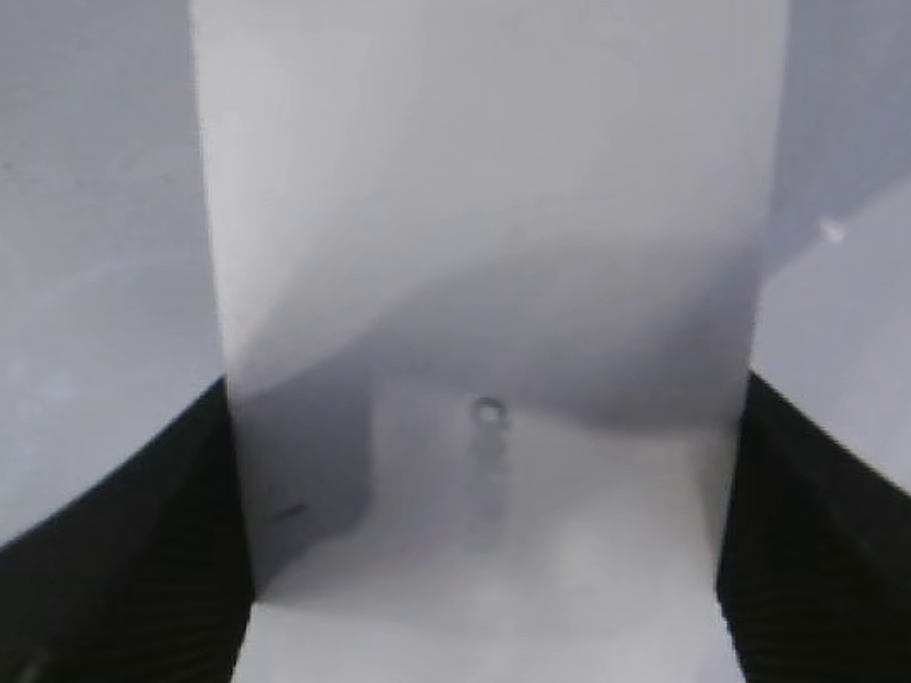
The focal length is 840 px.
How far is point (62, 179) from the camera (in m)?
0.139
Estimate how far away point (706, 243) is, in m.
0.091
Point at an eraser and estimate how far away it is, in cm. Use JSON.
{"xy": [489, 166], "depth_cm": 8.8}
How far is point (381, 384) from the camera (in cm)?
9.6
